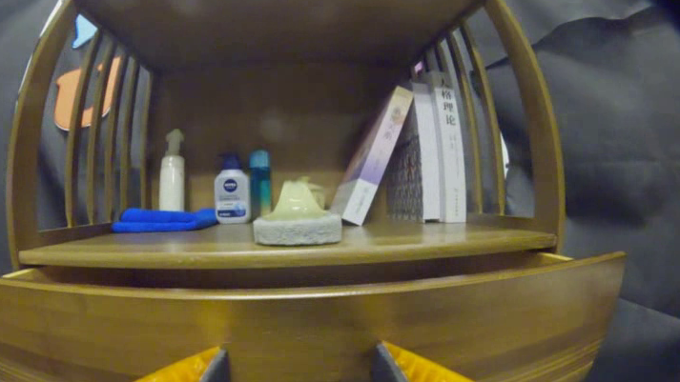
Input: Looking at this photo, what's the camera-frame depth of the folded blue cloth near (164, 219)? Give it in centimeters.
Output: 38.3 centimetres
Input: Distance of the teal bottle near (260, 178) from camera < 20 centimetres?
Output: no
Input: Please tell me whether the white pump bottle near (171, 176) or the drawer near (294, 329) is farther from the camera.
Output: the white pump bottle
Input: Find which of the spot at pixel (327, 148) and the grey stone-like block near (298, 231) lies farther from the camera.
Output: the spot at pixel (327, 148)
